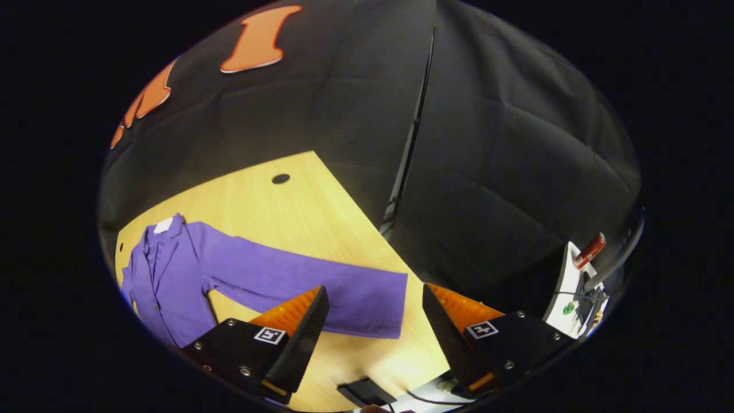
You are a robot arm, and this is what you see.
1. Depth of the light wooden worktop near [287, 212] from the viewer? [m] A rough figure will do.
0.37 metres
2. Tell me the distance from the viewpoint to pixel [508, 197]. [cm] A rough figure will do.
48 centimetres
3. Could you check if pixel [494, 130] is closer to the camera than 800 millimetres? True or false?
True
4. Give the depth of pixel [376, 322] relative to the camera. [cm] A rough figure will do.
21 centimetres
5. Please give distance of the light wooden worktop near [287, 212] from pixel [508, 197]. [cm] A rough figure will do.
65 centimetres
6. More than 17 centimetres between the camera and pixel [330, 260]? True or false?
True
